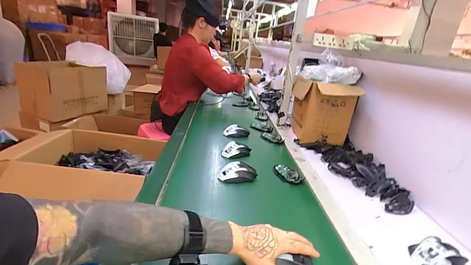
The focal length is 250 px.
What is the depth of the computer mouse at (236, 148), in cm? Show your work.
Opposite edges: (221, 150), (251, 150)
Actual size ≈ 10.5 cm
Size in the image = 251 − 221 = 30 px
Distance from the camera = focal length × actual size ÷ size in the image = 250 × 10.5 ÷ 30 = 87.5 cm
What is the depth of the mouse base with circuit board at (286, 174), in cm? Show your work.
Opposite edges: (272, 168), (303, 181)
Actual size ≈ 10.2 cm
Size in the image = √((303 − 272)² + (181 − 168)²) = 34 px
Distance from the camera = focal length × actual size ÷ size in the image = 250 × 10.2 ÷ 34 = 75.0 cm
